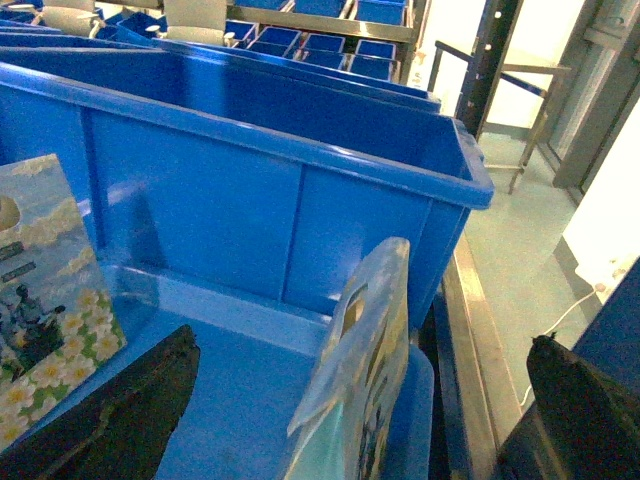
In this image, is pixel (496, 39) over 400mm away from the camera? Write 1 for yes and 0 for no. 1
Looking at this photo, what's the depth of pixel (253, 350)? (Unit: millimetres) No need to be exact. 343
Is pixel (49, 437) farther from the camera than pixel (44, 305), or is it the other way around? pixel (44, 305)
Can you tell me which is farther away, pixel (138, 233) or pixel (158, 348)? pixel (138, 233)
